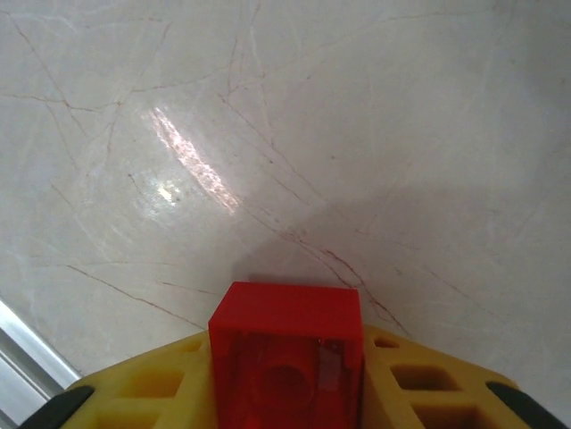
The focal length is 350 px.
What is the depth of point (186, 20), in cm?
7.9
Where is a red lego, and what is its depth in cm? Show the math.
Location: (286, 343)
Edges: (212, 355), (361, 355)
Apparent size = 361 − 212 = 149 px
Actual size ≈ 3.1 cm
Depth = focal length × actual size ÷ apparent size = 350 × 3.1 ÷ 149 = 7.3 cm
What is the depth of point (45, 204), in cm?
9.9
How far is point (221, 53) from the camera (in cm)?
8.0
